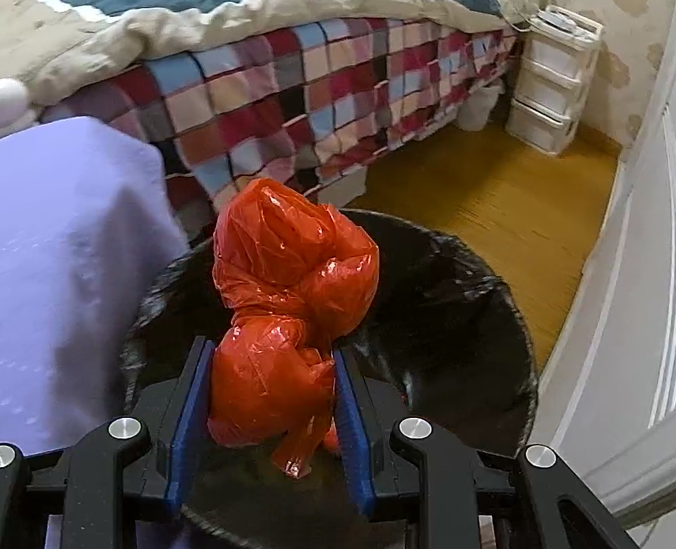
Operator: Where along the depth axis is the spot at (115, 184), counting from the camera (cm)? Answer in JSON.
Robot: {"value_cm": 26.5}
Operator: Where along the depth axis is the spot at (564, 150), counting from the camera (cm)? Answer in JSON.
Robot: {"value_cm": 159.7}
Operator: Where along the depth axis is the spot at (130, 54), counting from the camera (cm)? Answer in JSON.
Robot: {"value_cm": 40.6}
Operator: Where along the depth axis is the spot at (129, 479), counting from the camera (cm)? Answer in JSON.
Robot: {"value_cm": 6.2}
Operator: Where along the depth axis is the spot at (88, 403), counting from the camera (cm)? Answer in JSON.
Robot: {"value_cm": 17.6}
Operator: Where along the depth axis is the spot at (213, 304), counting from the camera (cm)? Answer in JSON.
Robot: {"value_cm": 32.8}
